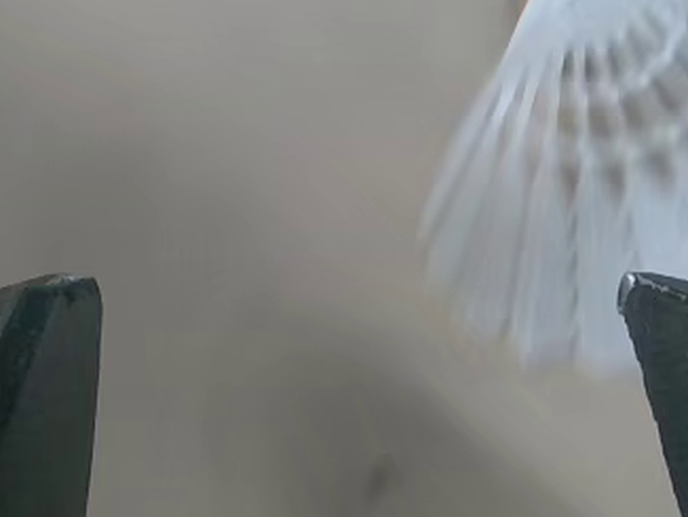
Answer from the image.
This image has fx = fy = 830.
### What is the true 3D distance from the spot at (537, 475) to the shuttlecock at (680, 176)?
6.9 cm

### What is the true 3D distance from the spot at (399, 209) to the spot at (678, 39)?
7.3 cm

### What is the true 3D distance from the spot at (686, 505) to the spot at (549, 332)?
4.5 cm

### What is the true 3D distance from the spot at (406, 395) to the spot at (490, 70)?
7.1 cm

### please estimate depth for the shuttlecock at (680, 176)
15.4 cm

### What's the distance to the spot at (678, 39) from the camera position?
16.9 cm

